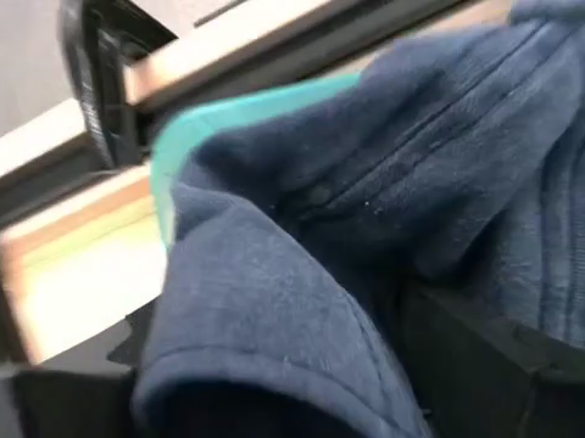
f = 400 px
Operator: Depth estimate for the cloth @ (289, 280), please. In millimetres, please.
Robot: It's roughly 74 millimetres from the lens.
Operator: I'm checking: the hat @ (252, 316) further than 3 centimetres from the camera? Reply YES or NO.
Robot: YES
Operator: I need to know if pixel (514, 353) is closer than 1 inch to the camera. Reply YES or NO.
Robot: NO
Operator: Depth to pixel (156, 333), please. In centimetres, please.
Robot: Maybe 6.6 centimetres.
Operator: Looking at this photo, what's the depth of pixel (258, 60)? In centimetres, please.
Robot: The camera is 15.9 centimetres from pixel (258, 60).
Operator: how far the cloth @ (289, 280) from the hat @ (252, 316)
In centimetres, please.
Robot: Approximately 1.1 centimetres.
